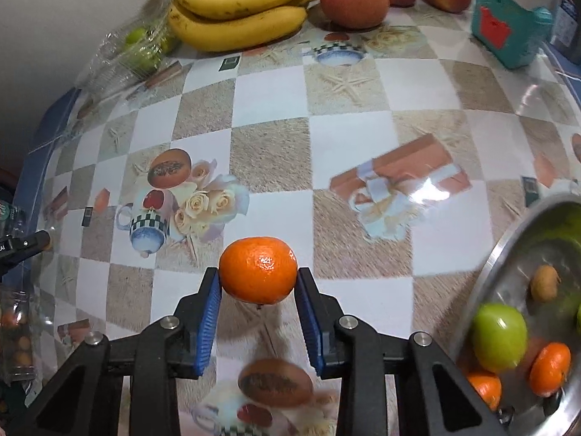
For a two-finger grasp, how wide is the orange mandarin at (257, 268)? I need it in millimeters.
37

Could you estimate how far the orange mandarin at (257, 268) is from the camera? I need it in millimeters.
112

